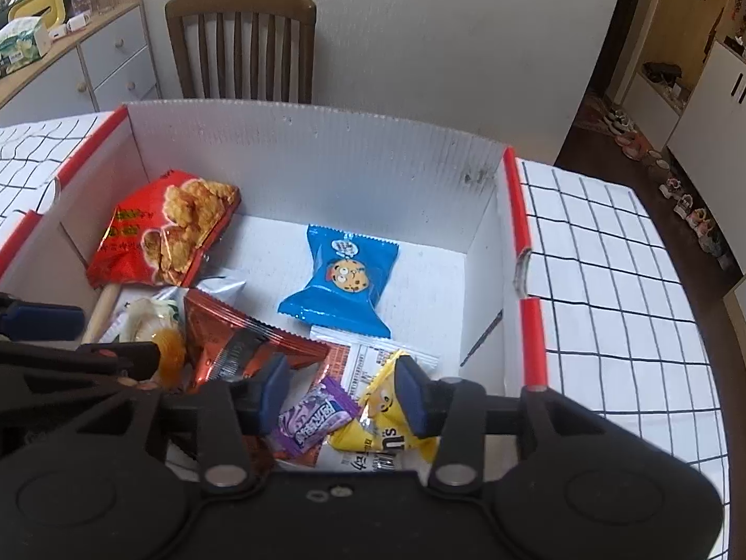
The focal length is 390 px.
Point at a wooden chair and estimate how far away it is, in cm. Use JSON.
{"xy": [241, 45], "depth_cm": 91.9}
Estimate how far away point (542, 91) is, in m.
0.944
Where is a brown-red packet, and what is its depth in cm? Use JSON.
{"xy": [241, 340], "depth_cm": 19.6}
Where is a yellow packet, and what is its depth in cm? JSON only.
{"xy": [382, 418], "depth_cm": 17.1}
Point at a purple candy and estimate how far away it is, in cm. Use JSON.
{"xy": [311, 421], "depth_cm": 18.8}
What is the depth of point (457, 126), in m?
1.092
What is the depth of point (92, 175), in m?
0.225
